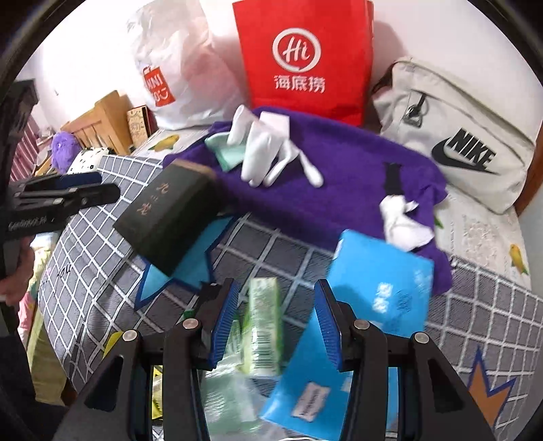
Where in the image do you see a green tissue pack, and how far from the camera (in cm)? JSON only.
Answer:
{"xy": [263, 325], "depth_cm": 12.9}

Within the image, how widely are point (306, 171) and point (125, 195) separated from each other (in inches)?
12.51

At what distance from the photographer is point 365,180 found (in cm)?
26.8

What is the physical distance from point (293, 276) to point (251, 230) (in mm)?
72

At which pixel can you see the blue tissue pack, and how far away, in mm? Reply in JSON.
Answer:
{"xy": [380, 288], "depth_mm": 130}

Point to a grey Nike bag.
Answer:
(454, 142)

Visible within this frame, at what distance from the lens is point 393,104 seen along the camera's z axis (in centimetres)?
26.3

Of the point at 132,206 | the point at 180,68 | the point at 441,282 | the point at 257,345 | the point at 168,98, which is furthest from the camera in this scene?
the point at 168,98

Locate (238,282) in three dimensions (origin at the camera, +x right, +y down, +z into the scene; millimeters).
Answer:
(-38, 52, 205)

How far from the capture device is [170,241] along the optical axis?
20.0 centimetres

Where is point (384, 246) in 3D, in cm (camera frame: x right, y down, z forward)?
(8.6, 1.3, 14.9)

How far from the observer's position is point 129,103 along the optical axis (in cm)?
63.0

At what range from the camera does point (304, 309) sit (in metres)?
0.18

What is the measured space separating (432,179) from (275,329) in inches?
10.69

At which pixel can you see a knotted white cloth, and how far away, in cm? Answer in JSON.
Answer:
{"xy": [404, 221], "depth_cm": 18.9}

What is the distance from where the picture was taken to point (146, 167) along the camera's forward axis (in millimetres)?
320

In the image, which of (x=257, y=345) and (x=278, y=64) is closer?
(x=257, y=345)

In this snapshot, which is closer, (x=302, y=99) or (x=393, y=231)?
(x=393, y=231)

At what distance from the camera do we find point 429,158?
0.804 feet

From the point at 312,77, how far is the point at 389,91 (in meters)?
0.14

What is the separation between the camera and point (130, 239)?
6.82 inches
